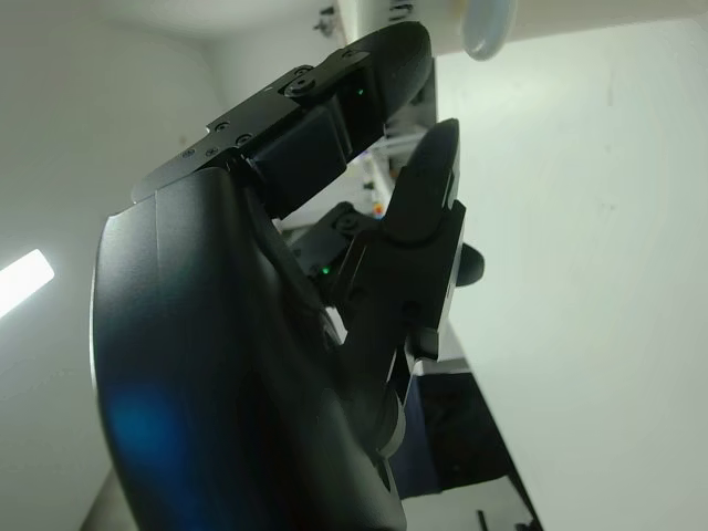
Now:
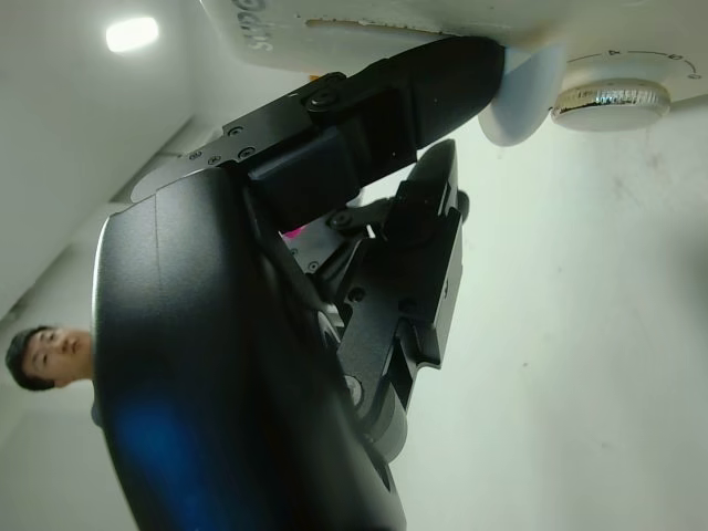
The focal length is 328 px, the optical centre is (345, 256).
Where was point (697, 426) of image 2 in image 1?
out of view
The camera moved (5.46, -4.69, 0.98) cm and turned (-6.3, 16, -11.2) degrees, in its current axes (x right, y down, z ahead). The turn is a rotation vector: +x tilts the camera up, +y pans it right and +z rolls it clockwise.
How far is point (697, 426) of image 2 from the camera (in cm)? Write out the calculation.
Match in image 1: out of view, so can't triangulate
Depth ≈ 11.3 cm
